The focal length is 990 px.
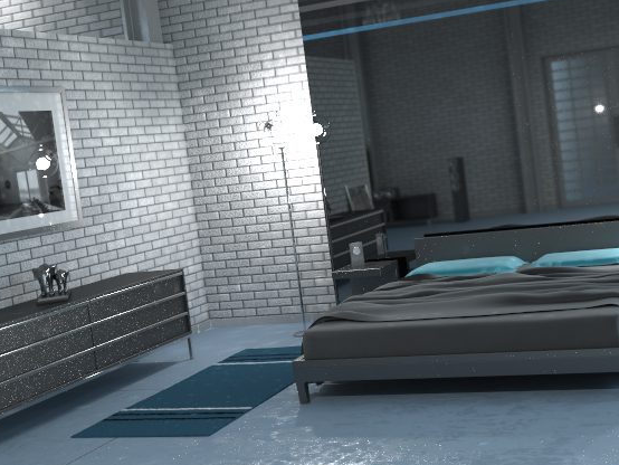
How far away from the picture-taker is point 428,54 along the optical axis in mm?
7571

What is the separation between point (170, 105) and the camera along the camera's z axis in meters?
8.57

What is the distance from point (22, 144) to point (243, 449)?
9.70ft

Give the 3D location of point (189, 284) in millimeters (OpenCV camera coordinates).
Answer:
(-1022, 442, 8623)

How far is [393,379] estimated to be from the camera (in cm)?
603

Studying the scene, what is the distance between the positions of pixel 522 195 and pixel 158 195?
299 centimetres

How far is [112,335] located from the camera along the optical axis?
6.72m

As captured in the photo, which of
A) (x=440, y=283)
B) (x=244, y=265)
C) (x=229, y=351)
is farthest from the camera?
(x=244, y=265)

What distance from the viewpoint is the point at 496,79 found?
24.2 feet

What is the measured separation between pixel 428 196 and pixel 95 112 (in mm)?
2626

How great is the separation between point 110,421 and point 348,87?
332cm

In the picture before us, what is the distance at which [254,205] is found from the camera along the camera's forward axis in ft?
28.0

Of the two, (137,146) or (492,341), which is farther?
(137,146)

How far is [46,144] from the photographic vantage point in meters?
7.08

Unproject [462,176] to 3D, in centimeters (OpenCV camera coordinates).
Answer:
(118, -44, 758)

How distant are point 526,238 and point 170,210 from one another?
9.90 ft

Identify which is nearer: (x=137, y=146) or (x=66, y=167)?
(x=66, y=167)

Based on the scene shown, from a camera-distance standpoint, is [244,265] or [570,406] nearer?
[570,406]

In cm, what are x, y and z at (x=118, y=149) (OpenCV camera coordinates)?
(-148, -65, 786)

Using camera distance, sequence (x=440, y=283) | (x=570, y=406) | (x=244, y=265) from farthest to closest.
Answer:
(x=244, y=265) > (x=440, y=283) > (x=570, y=406)

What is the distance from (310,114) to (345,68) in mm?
554

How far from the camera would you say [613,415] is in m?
4.70

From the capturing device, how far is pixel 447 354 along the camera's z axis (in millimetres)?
5318
